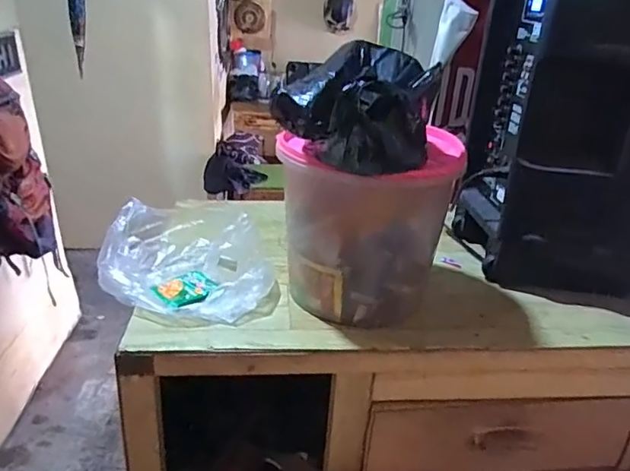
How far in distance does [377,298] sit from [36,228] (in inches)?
54.04

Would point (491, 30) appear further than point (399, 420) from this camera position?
Yes

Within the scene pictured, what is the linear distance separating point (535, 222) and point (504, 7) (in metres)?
0.36

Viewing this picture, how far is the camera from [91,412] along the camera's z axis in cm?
204.1

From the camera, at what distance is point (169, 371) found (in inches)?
27.02

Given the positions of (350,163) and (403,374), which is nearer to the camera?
(350,163)

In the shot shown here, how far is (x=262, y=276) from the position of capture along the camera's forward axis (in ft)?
2.50

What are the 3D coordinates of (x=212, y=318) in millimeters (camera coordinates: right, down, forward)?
(-144, 117, 739)

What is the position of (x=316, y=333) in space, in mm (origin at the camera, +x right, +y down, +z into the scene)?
(3, 136, 725)

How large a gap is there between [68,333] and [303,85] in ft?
7.62

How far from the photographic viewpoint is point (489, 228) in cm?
88.7

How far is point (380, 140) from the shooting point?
0.58 metres

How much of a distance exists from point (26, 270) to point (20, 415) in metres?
0.57

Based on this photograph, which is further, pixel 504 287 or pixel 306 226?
pixel 504 287

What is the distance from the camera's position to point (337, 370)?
72.0 centimetres

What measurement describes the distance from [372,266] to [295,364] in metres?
0.17

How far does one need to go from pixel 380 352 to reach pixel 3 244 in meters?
1.38

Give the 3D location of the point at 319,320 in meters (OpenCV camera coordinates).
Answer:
(0.006, 0.122, 0.750)

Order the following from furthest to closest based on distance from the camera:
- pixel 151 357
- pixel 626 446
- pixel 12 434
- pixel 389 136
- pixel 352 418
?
pixel 12 434 → pixel 626 446 → pixel 352 418 → pixel 151 357 → pixel 389 136

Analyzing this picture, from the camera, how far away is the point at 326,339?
0.71 metres

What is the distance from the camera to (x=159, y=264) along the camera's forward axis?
2.830ft

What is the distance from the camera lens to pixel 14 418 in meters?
1.99

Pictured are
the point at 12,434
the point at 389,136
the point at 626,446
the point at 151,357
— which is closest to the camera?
the point at 389,136
